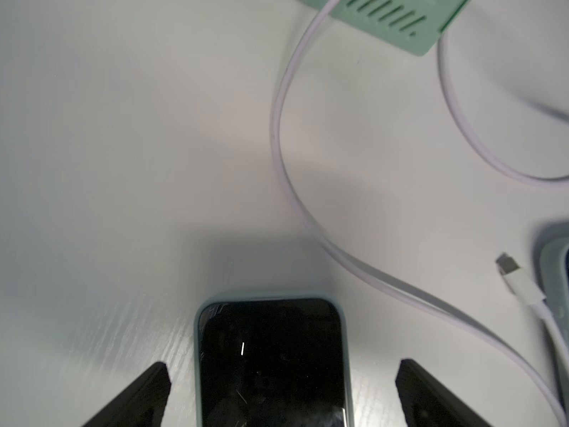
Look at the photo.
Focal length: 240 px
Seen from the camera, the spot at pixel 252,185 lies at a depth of 5 inches.
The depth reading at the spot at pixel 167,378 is 3 inches.
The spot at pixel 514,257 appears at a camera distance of 5 inches.
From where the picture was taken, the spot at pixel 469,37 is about 6 inches away.
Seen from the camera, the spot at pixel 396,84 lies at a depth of 6 inches.
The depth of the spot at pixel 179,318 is 5 inches.
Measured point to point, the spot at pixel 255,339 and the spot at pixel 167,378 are 2 inches apart.
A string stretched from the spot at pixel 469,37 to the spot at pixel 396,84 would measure 2 inches.
